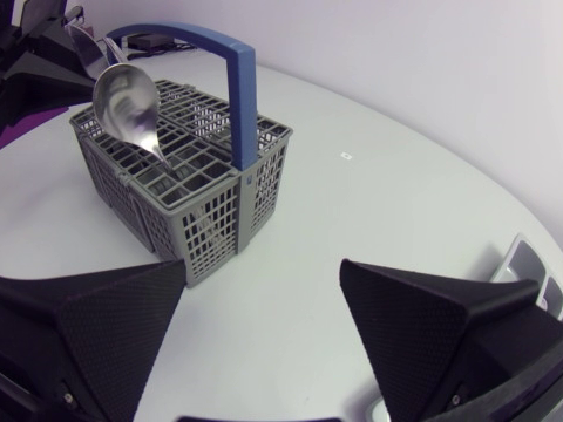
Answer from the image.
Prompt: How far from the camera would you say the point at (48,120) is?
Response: 43.1cm

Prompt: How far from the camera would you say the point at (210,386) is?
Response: 18.7cm

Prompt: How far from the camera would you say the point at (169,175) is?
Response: 18.0cm

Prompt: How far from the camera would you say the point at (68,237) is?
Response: 25.5cm

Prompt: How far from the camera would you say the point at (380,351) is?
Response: 7.2cm

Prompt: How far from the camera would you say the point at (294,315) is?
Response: 24.6cm

